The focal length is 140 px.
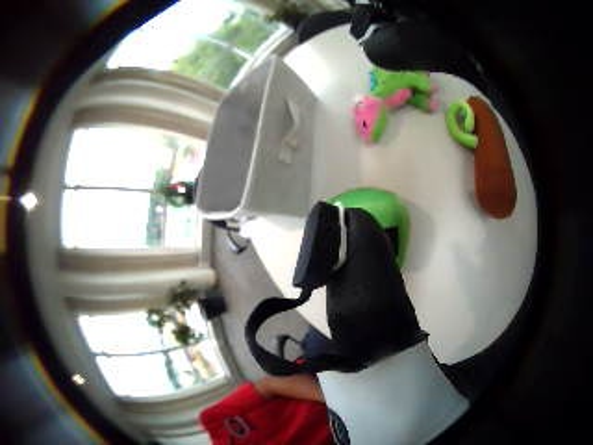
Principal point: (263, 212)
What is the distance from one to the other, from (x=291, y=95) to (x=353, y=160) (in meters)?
0.16

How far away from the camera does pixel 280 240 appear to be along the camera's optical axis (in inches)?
12.56

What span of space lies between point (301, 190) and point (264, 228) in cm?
15.2

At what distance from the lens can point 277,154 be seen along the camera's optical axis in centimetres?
20.0

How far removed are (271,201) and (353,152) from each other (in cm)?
17.0

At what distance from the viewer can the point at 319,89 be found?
263 mm

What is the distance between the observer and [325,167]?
25.3cm

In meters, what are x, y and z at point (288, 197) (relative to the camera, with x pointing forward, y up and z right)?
(0.225, 0.025, 0.039)

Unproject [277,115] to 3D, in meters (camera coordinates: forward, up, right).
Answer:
(0.193, 0.149, 0.021)

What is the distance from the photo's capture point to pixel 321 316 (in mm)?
225

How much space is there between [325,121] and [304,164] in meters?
0.11

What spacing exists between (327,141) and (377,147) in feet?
0.32

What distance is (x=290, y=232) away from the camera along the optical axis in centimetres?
30.1

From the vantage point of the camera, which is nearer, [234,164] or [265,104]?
[265,104]

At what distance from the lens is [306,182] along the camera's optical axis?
26.3cm

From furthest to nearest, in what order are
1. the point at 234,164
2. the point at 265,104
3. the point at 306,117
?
the point at 234,164, the point at 306,117, the point at 265,104

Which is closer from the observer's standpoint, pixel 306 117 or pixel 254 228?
pixel 306 117

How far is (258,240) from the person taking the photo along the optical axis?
37.2 cm

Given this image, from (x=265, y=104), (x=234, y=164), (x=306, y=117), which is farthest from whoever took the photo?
(x=234, y=164)

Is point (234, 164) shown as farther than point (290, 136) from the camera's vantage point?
Yes

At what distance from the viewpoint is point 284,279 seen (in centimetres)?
29.9

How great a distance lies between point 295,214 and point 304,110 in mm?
214

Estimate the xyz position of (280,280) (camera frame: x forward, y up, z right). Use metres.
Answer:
(0.306, -0.155, 0.039)
